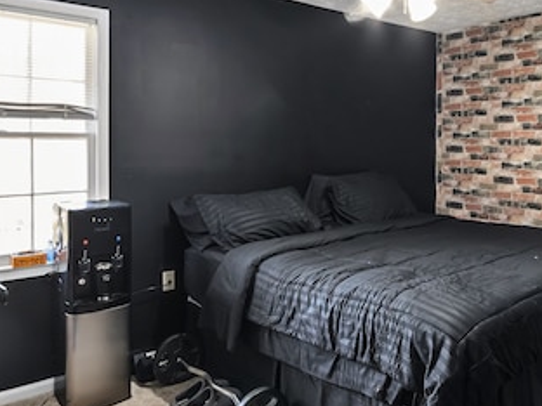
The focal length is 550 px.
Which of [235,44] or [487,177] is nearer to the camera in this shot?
[235,44]

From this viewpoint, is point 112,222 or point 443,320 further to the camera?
point 112,222

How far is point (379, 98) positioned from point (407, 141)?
52 cm

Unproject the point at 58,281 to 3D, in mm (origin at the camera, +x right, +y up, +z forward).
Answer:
(-1123, -409, 3216)

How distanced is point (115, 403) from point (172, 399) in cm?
30

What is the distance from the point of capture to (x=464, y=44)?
189 inches

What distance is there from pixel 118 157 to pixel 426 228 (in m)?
2.16

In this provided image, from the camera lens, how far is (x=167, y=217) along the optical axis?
12.2 ft

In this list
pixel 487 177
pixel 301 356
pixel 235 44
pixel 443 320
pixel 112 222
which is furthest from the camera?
pixel 487 177

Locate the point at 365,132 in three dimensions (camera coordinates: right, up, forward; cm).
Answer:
(82, 61, 466)

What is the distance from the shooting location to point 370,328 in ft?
7.28

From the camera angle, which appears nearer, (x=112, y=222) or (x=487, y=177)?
(x=112, y=222)

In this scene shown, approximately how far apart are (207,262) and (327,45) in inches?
81.1

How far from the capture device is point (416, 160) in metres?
5.03

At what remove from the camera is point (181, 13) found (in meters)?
3.65

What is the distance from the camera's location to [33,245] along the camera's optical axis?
3.36m

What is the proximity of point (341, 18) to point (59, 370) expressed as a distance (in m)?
3.18

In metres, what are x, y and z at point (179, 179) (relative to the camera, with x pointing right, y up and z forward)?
(-0.58, 0.17, 3.75)

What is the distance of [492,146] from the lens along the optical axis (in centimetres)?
467

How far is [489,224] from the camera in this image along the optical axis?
409cm

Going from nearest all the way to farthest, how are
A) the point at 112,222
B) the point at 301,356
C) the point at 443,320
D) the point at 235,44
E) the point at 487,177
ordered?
the point at 443,320
the point at 301,356
the point at 112,222
the point at 235,44
the point at 487,177

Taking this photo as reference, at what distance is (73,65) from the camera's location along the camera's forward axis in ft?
11.0

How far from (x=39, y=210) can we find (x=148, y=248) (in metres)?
0.66
